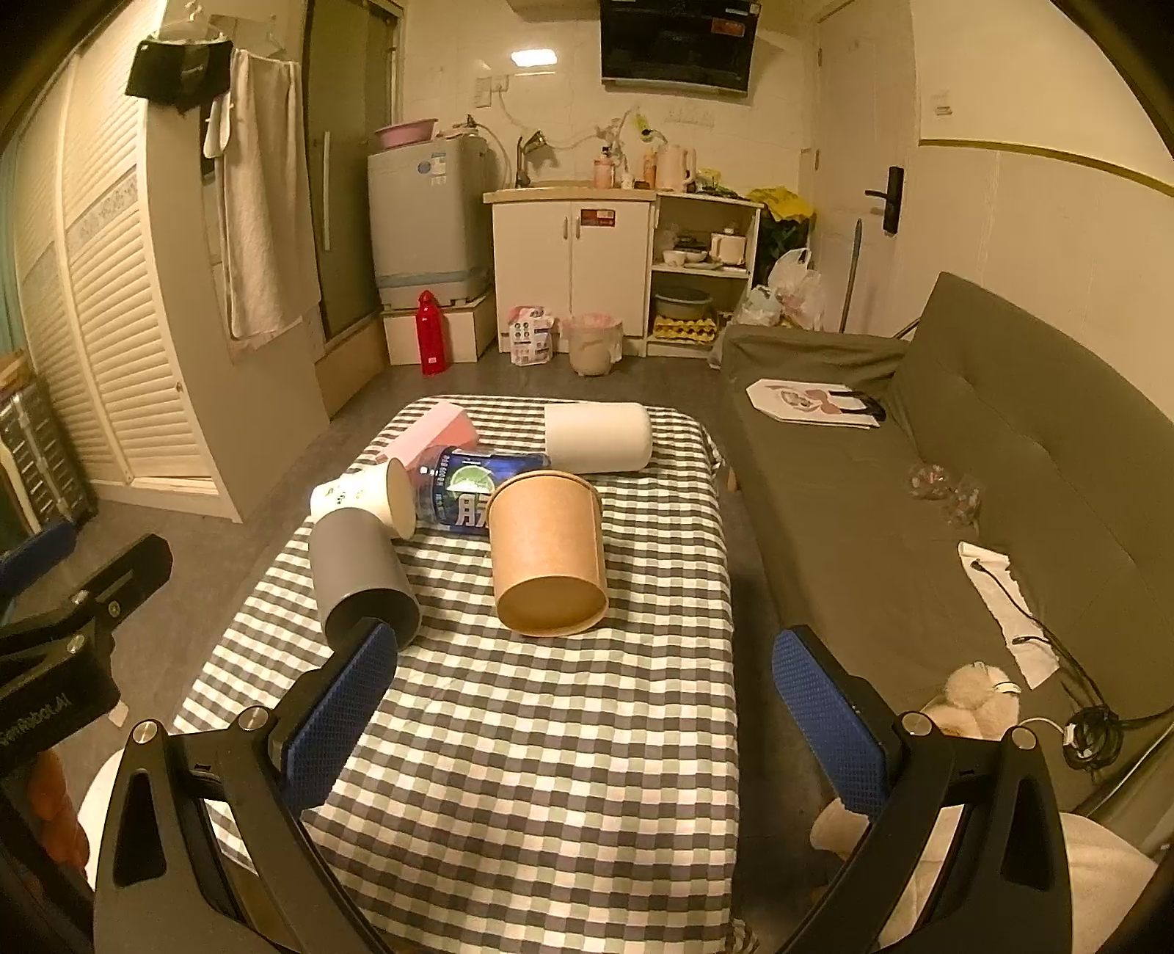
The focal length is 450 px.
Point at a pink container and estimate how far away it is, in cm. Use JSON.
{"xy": [405, 133], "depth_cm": 143.7}
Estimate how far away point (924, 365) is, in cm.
90.1
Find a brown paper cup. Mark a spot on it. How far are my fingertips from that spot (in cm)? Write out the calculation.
Where the fingertips would meet: pixel (591, 618), depth: about 12.9 cm
Brown paper cup: pixel (544, 518), depth: about 29.1 cm
Forward = object depth - fingertip depth = 29.1 - 12.9 = 16.2 cm
Right of the fingertips: about -3.0 cm
Down from the fingertips: about -2.0 cm
Total distance = sqrt(forward^2 + right^2 + down^2) = sqrt(16.2^2 + (-3.0)^2 + (-2.0)^2) = 16.6 cm
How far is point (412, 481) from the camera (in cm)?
39.5
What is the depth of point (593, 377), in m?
1.90
